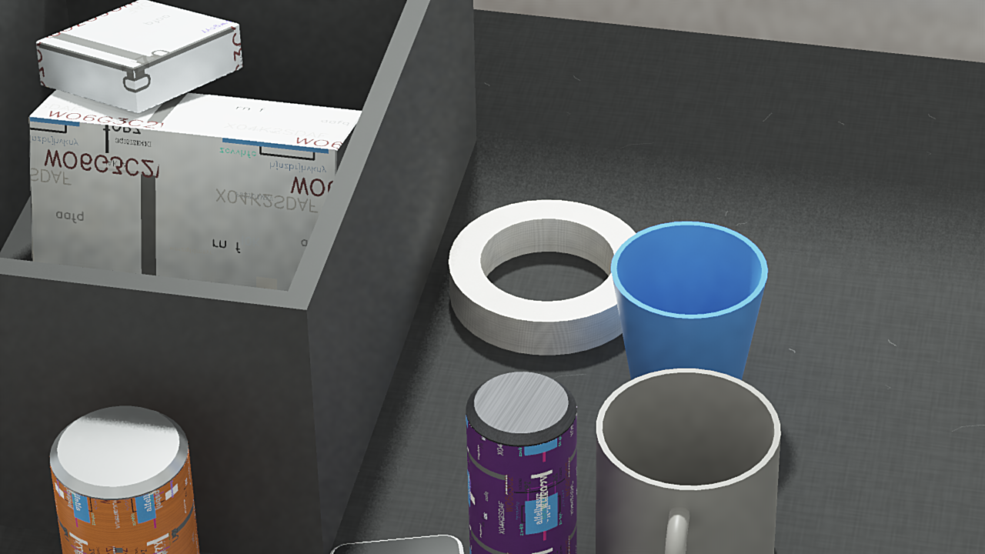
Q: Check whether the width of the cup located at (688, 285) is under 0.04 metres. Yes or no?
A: No.
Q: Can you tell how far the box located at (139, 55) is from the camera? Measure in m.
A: 1.71 metres.
